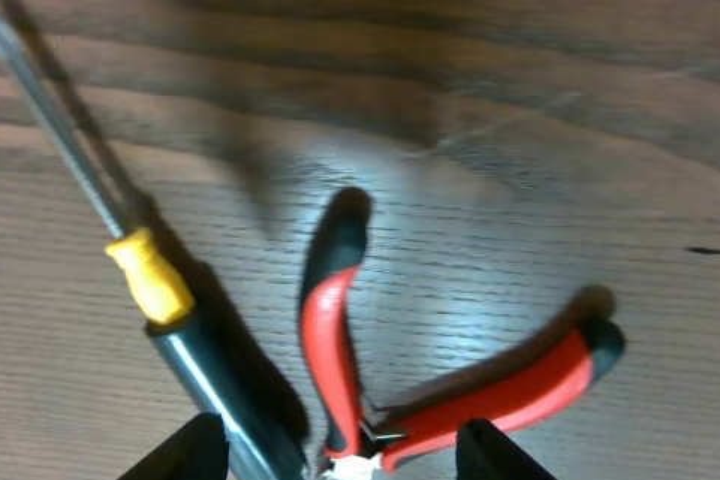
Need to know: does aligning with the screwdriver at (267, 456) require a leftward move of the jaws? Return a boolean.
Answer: True
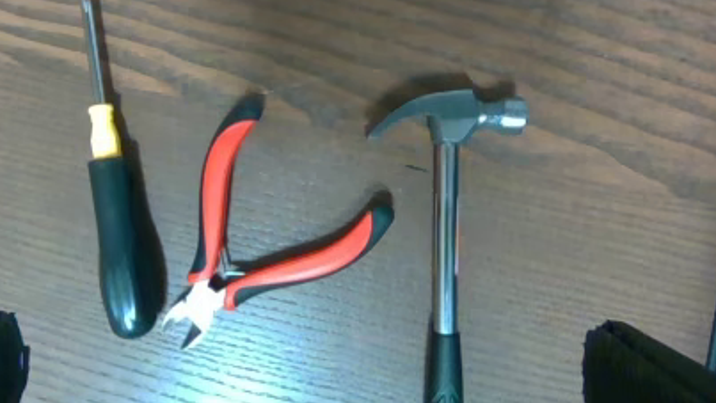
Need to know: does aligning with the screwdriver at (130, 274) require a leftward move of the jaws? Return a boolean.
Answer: True
